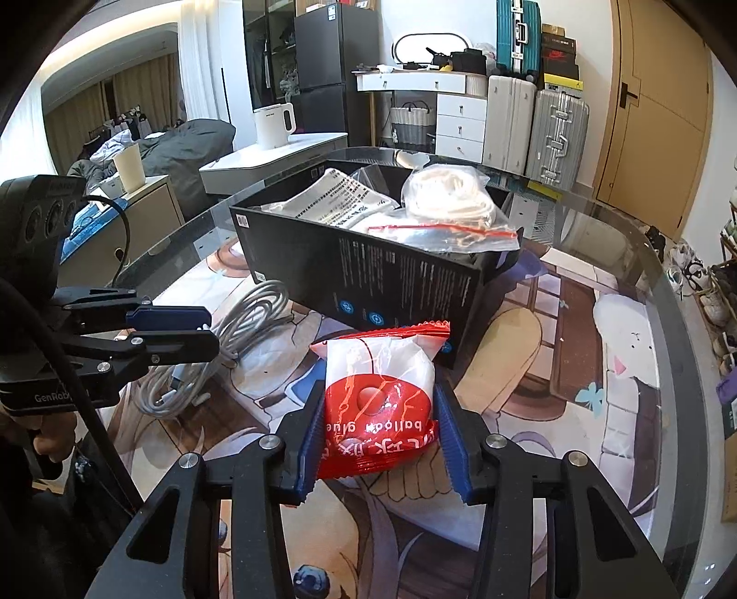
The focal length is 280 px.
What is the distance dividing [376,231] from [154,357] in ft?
0.44

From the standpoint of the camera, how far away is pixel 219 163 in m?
1.05

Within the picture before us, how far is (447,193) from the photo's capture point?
148mm

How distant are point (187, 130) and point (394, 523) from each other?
2.36m

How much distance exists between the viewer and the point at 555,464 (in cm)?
6.7

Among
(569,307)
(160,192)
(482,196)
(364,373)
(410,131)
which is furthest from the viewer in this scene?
(410,131)

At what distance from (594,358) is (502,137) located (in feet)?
5.91

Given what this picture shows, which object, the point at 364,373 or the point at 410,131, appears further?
the point at 410,131

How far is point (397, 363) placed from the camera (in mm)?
112

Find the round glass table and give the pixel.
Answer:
(663,286)

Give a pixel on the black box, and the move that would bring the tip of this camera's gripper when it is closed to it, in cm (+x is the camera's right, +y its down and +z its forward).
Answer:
(369,277), offset (-0.8, -5.8, 1.5)

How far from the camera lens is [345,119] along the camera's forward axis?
1.79m

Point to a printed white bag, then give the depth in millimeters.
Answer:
(340,194), 191 millimeters

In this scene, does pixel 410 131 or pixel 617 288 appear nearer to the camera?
pixel 617 288

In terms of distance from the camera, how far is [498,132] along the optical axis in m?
1.38

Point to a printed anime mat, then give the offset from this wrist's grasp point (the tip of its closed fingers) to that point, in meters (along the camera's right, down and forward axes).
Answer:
(576, 323), offset (0.153, -0.034, 0.057)

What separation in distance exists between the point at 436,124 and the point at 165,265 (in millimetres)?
1931

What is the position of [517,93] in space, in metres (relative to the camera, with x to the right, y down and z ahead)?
(0.804, -1.338, 1.126)

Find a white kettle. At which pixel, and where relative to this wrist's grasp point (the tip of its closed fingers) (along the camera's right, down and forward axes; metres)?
(273, 125), offset (-0.500, -0.929, 0.874)

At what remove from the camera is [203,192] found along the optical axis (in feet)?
4.48

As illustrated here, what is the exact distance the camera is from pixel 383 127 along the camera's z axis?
1.98 metres

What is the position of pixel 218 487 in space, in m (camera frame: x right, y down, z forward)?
(-0.047, 0.048, 0.060)
